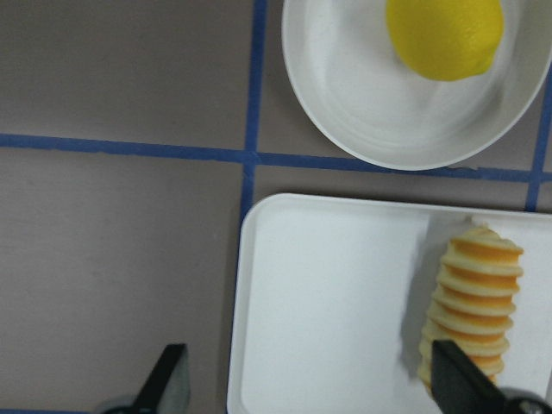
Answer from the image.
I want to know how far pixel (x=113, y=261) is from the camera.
333 millimeters.
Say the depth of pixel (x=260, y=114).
316 millimeters.
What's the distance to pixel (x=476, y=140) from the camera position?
304 millimeters.
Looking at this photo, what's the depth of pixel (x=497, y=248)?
304 millimeters.
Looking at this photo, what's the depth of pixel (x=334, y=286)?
345 millimeters.
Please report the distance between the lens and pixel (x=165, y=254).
334 millimeters.
